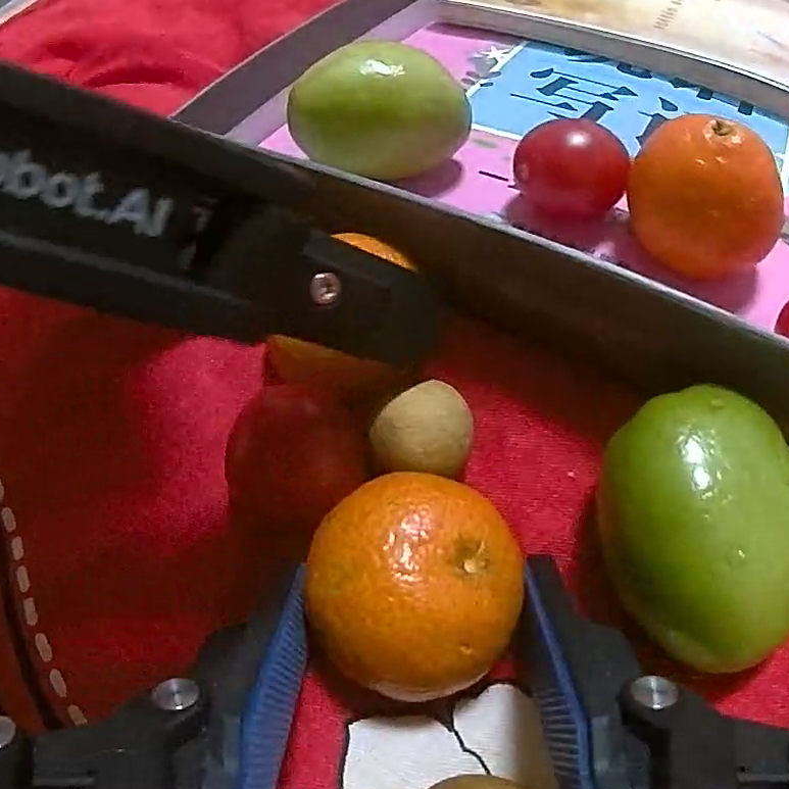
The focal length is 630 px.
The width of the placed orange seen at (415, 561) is 39 mm.
